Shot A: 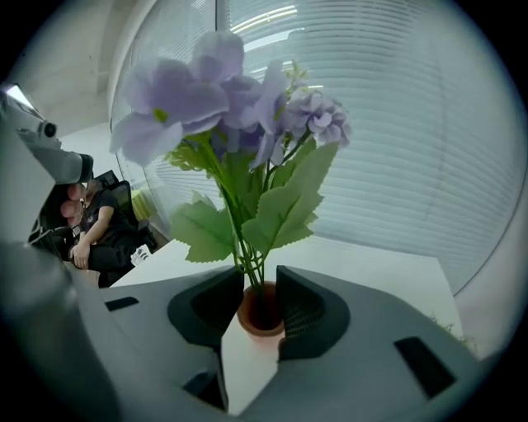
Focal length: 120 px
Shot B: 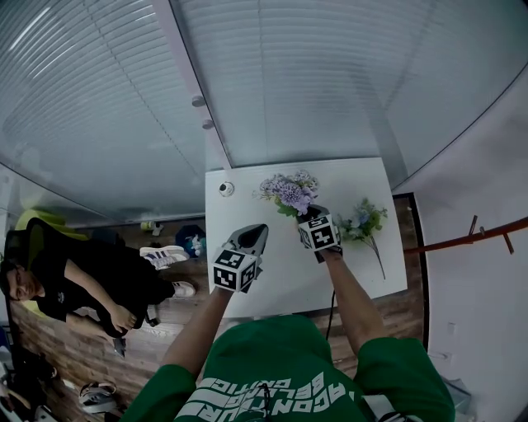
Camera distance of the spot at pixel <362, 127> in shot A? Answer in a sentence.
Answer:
The spot at pixel <362, 127> in shot A sits about 18.9 cm away.
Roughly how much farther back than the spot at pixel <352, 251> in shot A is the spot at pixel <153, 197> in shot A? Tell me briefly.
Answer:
70.6 cm.
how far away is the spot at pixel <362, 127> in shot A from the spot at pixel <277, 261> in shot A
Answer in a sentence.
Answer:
It comes to 35.6 cm.
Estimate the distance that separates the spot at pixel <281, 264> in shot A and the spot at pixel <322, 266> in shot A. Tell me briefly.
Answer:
Approximately 9.9 cm.
